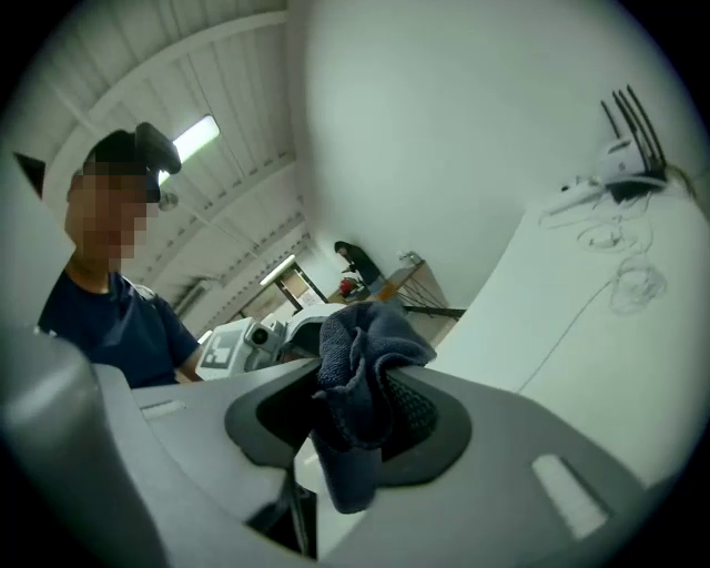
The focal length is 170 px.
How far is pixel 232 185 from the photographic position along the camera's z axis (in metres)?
1.837

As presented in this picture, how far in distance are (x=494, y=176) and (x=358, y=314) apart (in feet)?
3.069

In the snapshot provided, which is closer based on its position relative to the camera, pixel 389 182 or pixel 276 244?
pixel 389 182

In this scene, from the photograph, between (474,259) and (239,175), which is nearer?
(474,259)

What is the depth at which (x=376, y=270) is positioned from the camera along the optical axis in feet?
8.177

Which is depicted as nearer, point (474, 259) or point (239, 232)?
point (474, 259)

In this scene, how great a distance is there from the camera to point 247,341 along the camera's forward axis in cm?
15.6

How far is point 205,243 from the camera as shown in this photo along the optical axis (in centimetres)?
228.6

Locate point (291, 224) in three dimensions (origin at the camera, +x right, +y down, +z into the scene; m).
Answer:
(-1.453, -1.314, 3.812)

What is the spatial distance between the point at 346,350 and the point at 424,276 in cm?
170.2

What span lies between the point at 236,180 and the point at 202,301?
8.999ft

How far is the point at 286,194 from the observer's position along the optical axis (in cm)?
292.4

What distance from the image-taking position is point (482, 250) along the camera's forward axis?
2.938 feet

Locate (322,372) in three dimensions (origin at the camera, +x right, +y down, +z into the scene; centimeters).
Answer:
(-1.8, 5.6, 9.2)

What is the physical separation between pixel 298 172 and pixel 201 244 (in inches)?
79.11

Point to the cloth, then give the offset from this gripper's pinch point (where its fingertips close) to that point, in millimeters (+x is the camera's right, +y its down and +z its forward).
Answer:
(361, 383), offset (13, 7, -19)

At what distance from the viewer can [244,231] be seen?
288.6 centimetres

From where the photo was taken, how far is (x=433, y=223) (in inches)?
43.34
